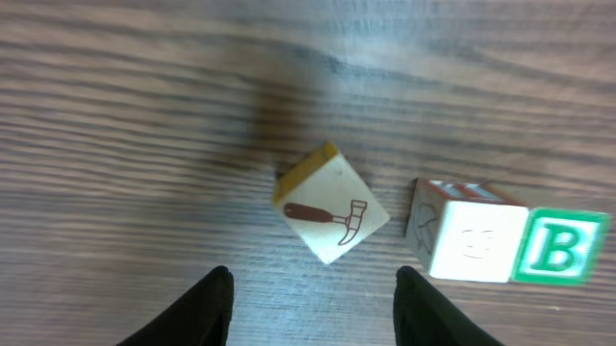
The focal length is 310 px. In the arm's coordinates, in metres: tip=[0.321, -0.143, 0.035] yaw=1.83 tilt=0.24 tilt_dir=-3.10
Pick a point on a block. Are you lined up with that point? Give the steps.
Block: at (328, 207)
Spot straight below the gripper: (303, 256)
Gap right in the picture ≈ 0.008 m
Gap up in the picture ≈ 0.020 m
Picture right, in the arm's axes = (cos(yaw), sin(yaw)) = (cos(1.83), sin(1.83)) = (-0.256, 0.967)
Picture up, in the arm's axes = (-sin(yaw), cos(yaw)) = (-0.967, -0.256)
Move = gap right × picture right + gap up × picture up = 0.008 × (-0.256, 0.967) + 0.020 × (-0.967, -0.256) = (-0.021, 0.003) m
Target = tip + move = (0.321, -0.143) + (-0.021, 0.003) = (0.300, -0.140) m
Distance to move = √((-0.021)² + 0.003²) = 0.021 m
Lined up (within 0.02 m)? 0.021 ≥ 0.02, so no
